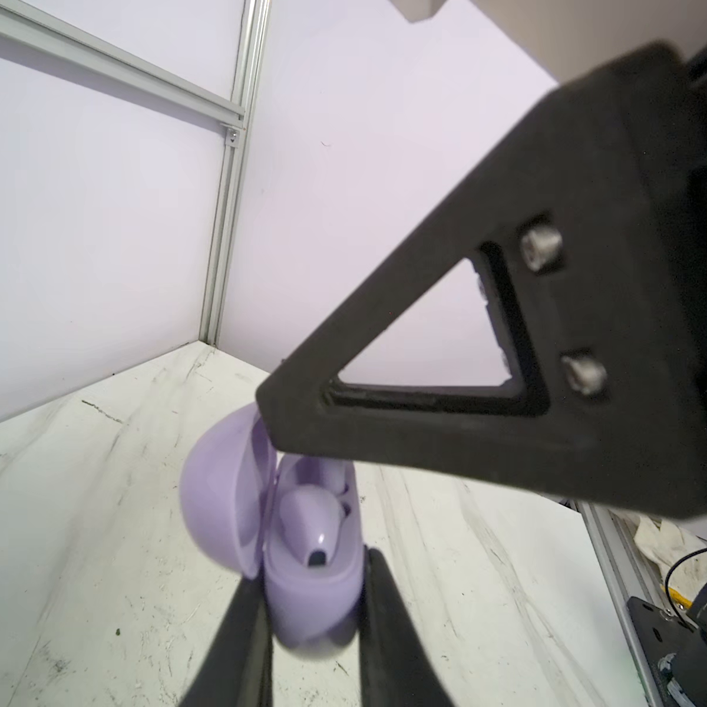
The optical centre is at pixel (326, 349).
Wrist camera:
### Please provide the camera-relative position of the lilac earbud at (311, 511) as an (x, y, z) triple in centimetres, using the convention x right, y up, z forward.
(-0.1, -3.0, 7.8)

